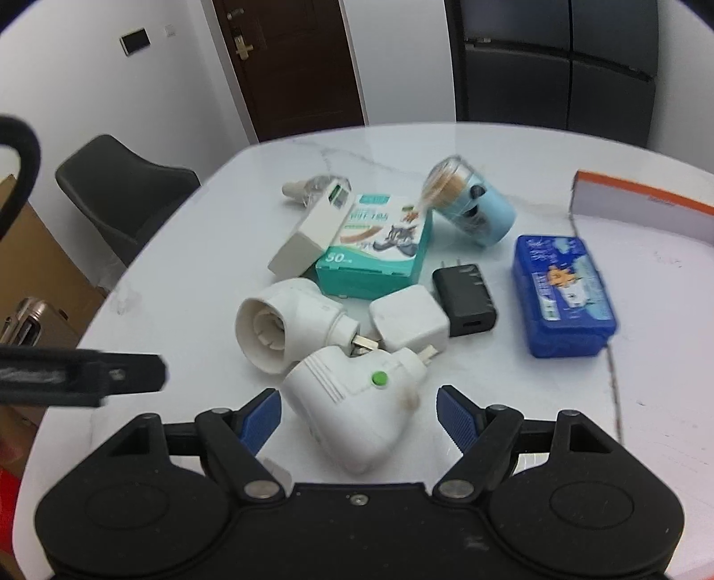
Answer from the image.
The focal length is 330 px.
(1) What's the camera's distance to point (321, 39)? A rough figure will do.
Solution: From the lens, point (321, 39) is about 146 cm away.
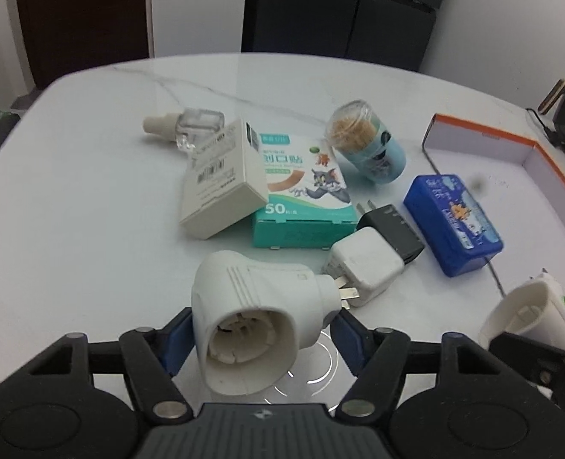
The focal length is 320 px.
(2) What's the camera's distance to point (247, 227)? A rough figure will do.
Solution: From the lens, point (247, 227) is about 23 cm away.
